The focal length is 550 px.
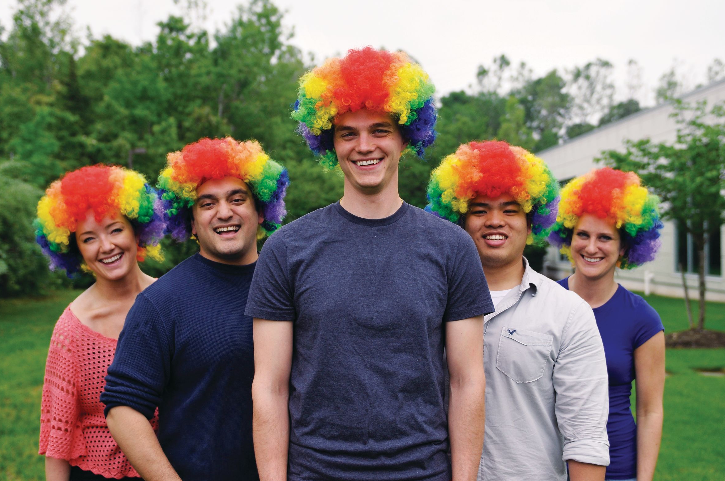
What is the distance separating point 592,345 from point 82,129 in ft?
80.9

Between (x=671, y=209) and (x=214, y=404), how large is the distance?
12.4m

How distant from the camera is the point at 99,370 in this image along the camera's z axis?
286 centimetres

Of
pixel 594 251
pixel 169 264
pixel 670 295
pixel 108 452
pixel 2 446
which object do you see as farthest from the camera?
pixel 670 295

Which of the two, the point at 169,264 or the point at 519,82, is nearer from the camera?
the point at 169,264

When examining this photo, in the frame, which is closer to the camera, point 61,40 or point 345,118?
point 345,118

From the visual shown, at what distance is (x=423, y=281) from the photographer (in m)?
2.20

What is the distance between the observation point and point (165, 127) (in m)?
15.3

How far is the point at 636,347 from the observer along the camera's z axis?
2952 millimetres

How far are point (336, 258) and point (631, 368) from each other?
5.95ft

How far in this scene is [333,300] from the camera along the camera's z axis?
2146 mm

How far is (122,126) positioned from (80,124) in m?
7.24

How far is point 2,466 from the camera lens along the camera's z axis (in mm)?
6065

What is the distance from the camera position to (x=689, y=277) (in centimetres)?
1955

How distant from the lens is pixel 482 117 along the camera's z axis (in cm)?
3869

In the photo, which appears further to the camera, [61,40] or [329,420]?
[61,40]

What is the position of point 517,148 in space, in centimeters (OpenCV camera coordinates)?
(91, -54, 321)

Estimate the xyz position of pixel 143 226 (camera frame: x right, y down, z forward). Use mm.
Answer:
(-1389, -90, 3523)

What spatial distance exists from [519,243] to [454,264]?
30.1 inches

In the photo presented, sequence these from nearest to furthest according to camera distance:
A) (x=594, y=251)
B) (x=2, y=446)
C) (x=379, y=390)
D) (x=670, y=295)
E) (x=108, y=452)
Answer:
(x=379, y=390), (x=108, y=452), (x=594, y=251), (x=2, y=446), (x=670, y=295)

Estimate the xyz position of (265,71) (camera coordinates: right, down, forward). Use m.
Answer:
(-3.07, -5.34, 17.47)

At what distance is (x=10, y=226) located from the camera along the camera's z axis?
16098mm

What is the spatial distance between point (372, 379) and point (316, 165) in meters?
16.3
